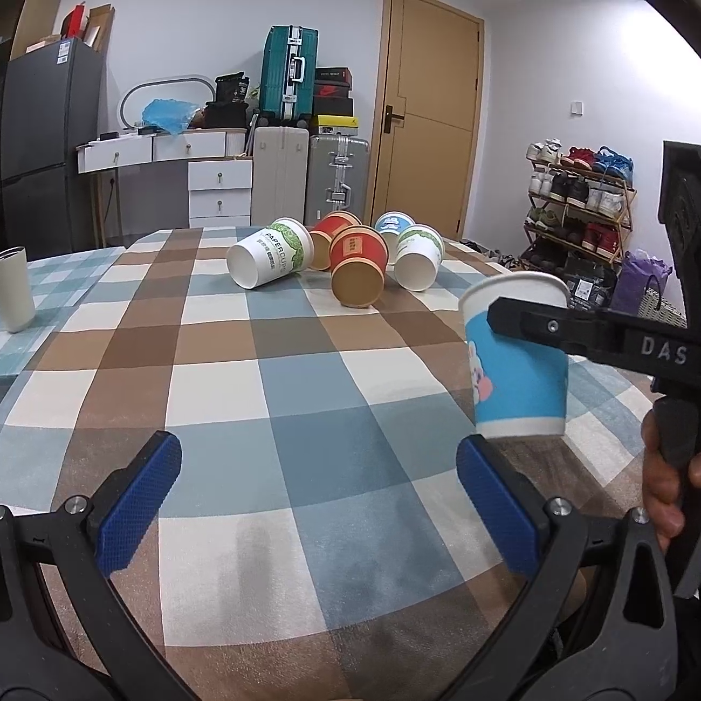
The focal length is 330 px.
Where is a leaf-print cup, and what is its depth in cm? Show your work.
Location: (277, 252)
Edge pixels: (228, 267), (310, 237)
Size in pixels = sqrt((310 - 228)^2 + (267 - 237)^2) = 87 px
True size: about 10.5 cm
Distance from the camera = focal length * true size / size in pixels = 330 * 10.5 / 87 = 39.8 cm
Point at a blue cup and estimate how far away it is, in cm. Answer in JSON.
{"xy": [516, 378], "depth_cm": 14.5}
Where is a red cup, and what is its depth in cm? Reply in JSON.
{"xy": [358, 252], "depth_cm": 34.1}
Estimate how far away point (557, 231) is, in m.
1.535
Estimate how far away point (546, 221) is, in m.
1.600
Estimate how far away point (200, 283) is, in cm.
39.1
